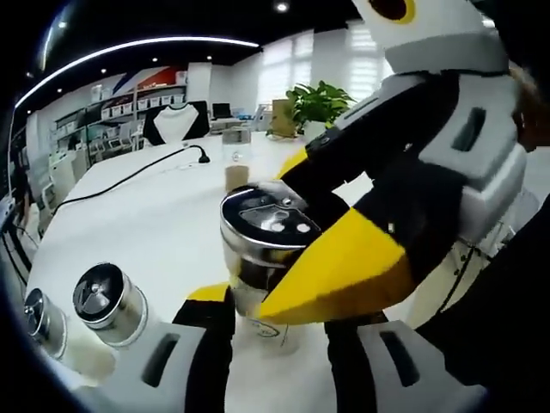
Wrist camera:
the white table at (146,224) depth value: 23.2 centimeters
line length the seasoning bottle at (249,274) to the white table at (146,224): 26.2 centimeters
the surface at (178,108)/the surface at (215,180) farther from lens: The surface at (178,108)
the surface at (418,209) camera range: 3.1 centimeters
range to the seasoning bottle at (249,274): 6.9 centimeters
